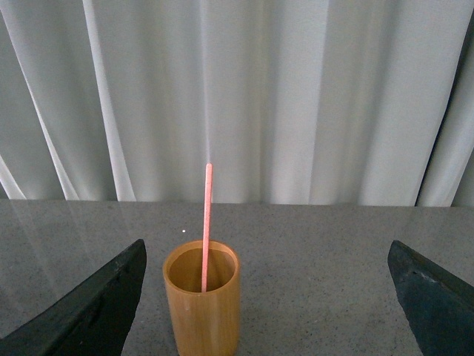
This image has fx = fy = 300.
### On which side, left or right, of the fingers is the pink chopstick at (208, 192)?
Left

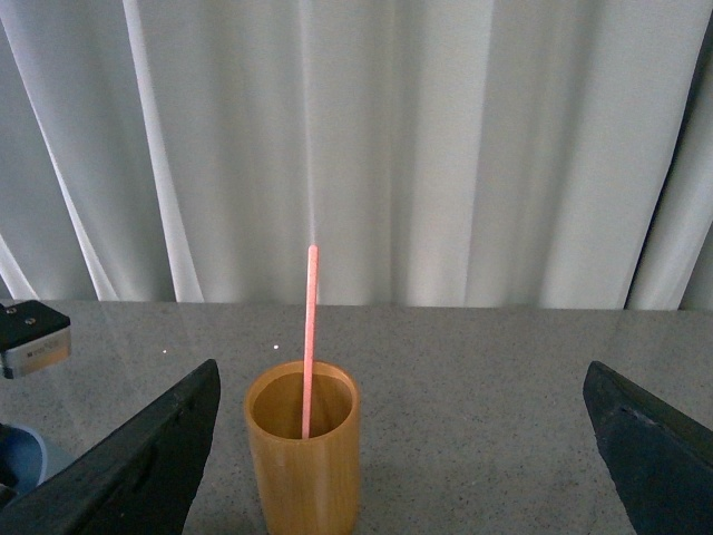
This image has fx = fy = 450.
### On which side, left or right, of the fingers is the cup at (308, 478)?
Left

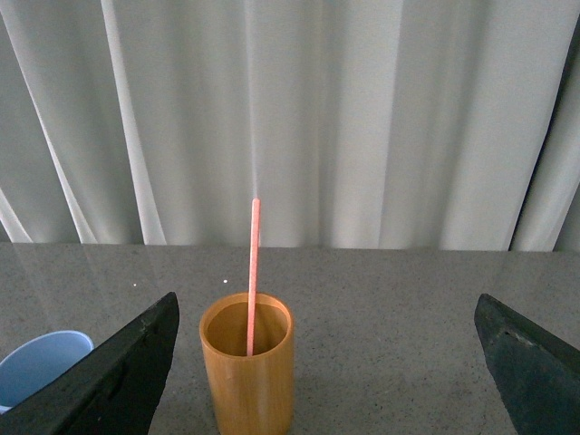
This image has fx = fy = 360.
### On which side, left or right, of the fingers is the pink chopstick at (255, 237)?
Left

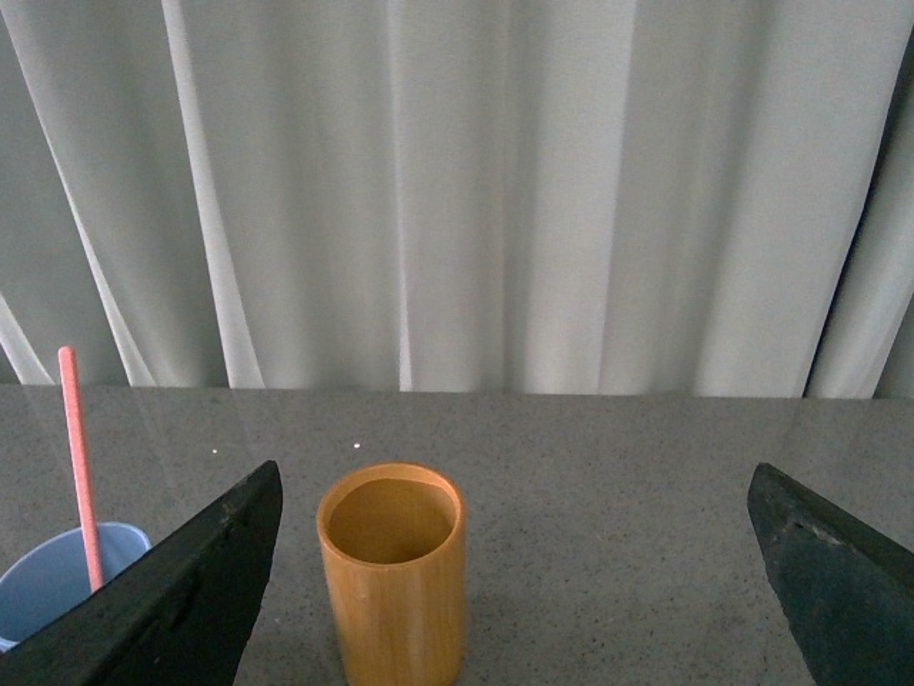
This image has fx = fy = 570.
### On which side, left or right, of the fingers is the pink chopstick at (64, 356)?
Left

